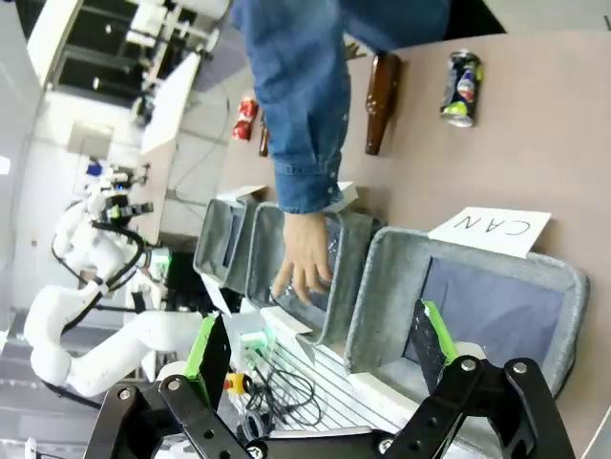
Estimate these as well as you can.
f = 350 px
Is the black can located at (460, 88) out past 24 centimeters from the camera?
Yep.
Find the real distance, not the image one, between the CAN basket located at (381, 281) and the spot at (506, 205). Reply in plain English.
Straight-line distance, the CAN basket located at (381, 281) to the spot at (506, 205): 20.9 centimeters.
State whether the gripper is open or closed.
The gripper is open.
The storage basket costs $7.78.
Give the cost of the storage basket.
The storage basket costs $7.78.
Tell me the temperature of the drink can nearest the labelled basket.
I can't tell the can's temperature from a photo.
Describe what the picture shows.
A person in a denim sleeve reaches into one of a row of grey fabric-lined baskets on a table with cans and brown bottles, while a black gripper is in the foreground and white robot arms are in the background.
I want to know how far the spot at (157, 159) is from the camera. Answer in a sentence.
Measured from the camera, the spot at (157, 159) is 210.4 centimeters away.
